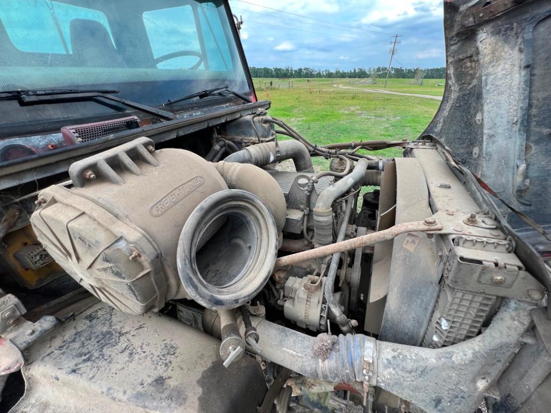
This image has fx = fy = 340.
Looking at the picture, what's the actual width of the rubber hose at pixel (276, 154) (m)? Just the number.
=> 0.09
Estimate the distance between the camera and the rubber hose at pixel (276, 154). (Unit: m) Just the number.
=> 1.53
